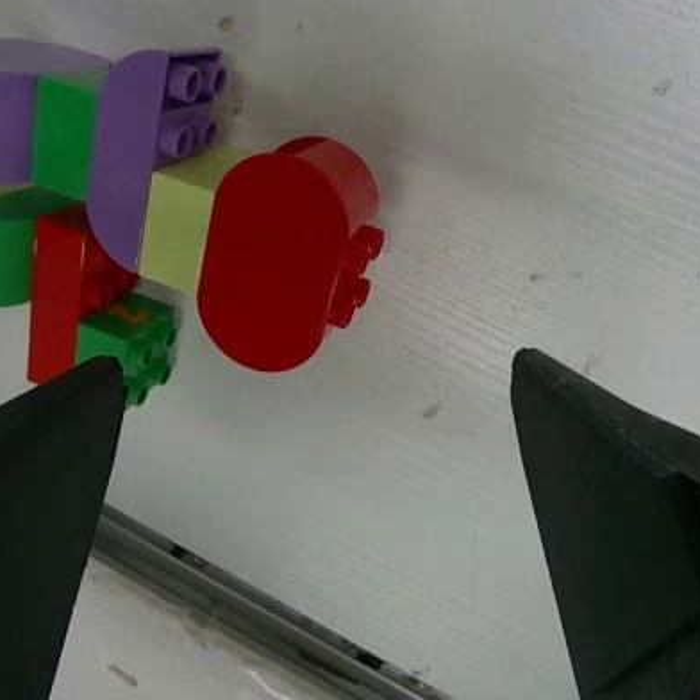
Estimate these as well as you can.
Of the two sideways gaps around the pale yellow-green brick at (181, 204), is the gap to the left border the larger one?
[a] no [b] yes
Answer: a
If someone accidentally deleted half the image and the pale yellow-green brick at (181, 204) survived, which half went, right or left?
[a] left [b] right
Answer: b
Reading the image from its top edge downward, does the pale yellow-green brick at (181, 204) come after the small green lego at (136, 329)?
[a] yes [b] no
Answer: b
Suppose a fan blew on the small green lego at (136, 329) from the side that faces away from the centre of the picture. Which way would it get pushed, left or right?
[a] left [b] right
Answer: b
